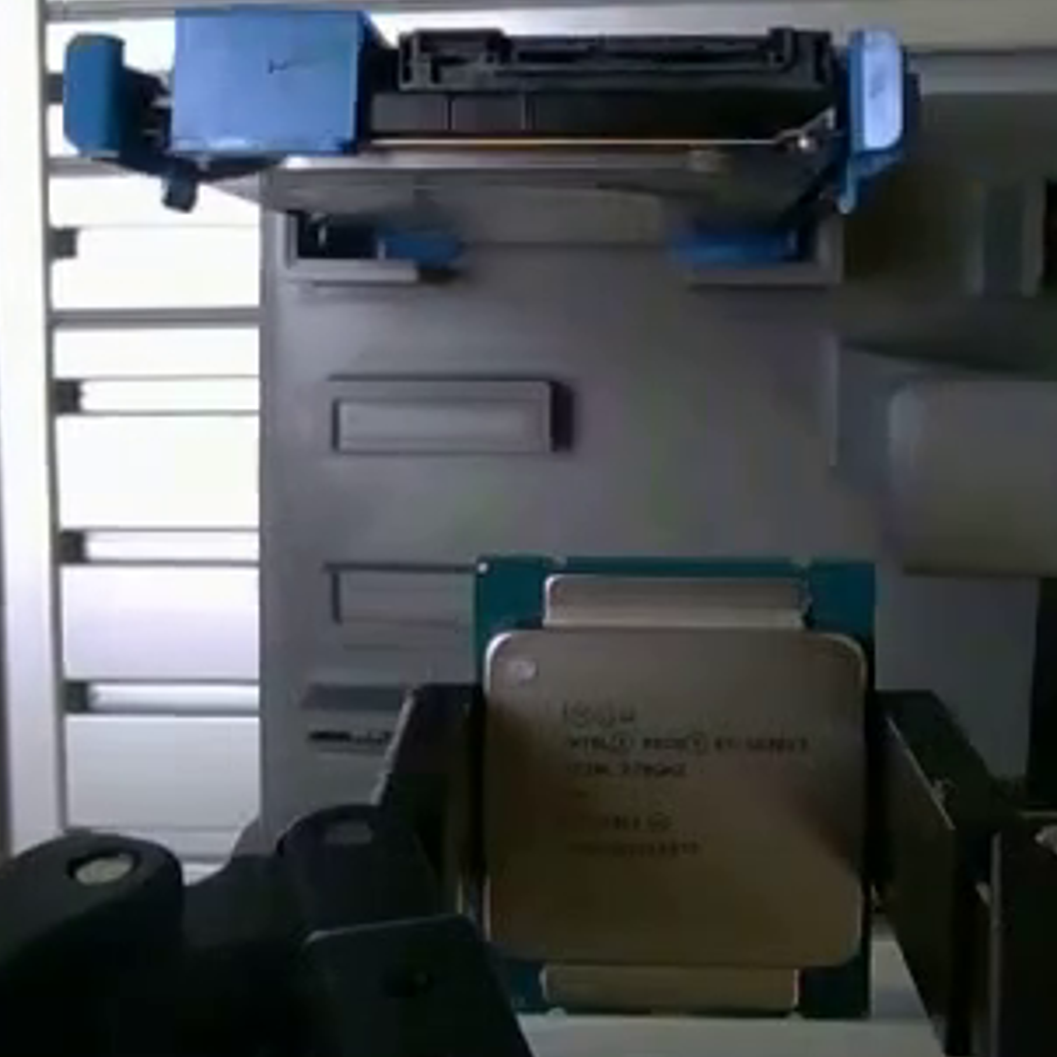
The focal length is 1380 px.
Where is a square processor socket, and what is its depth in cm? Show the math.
Location: (673, 771)
Opposite edges: (484, 798), (866, 798)
Span in pixels = 866 - 484 = 382 px
True span ≈ 3.7 cm
Depth = focal length × true span / span in pixels = 1380 × 3.7 / 382 = 13.4 cm
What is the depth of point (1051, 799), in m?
0.305
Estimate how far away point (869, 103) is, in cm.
17.8
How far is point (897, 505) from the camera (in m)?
0.201
